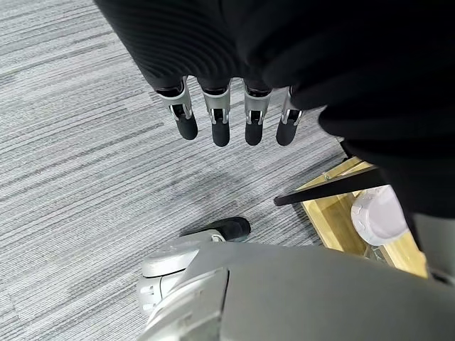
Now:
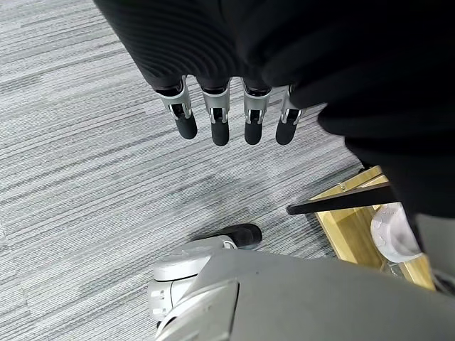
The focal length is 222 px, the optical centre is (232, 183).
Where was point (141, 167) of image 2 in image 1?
[125, 165]
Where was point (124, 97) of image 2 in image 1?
[103, 94]
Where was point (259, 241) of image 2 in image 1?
[248, 234]
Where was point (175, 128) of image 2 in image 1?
[159, 124]
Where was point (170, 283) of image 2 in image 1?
[160, 279]
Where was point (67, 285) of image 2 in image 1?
[56, 288]
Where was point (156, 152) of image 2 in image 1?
[140, 149]
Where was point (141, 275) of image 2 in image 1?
[130, 273]
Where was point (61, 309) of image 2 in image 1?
[50, 312]
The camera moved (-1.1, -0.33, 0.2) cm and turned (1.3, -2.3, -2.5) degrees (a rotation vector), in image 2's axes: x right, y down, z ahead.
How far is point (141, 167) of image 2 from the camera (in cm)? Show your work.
Same point in image 1: (125, 165)
Lens distortion: small
Without the rotation = (125, 165) rotated by (-1.3, 2.3, 2.5) degrees = (137, 166)
Disparity in x = 137 - 141 = -4 px, too small to triangulate
Depth: about 56.8 cm
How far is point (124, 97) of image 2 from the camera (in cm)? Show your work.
Same point in image 1: (103, 94)
Lens distortion: small
Without the rotation = (103, 94) rotated by (-1.3, 2.3, 2.5) degrees = (119, 96)
Disparity in x = 119 - 124 = -5 px, too small to triangulate
Depth: about 59.7 cm
